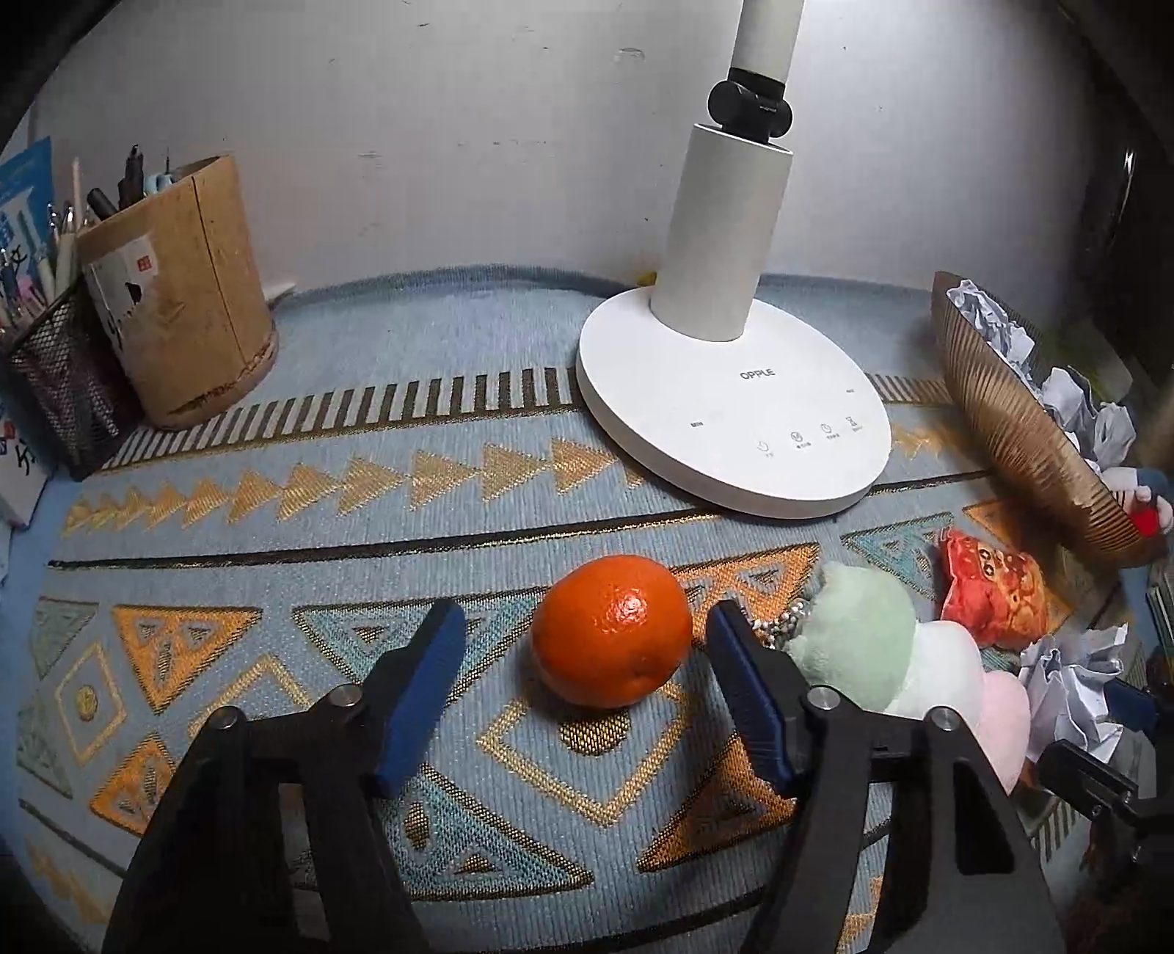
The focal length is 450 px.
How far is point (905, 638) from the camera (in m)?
0.102
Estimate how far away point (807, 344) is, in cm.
21.6
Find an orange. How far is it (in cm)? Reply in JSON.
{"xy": [610, 630], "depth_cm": 9.3}
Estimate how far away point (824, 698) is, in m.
0.071
